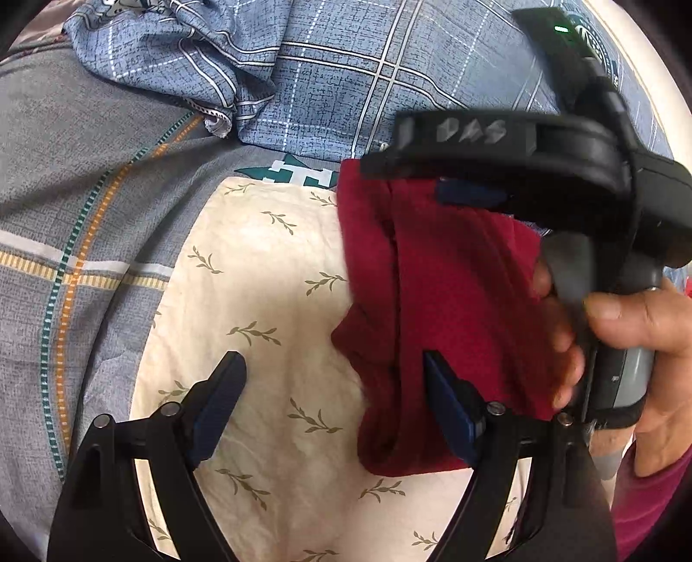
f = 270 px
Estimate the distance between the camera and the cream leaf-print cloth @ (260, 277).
about 145 mm
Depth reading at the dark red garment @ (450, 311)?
about 130 mm
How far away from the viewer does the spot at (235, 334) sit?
about 125 mm
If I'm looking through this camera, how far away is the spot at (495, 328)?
about 129 mm
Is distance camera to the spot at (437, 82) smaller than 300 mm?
yes
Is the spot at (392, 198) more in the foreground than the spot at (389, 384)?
no
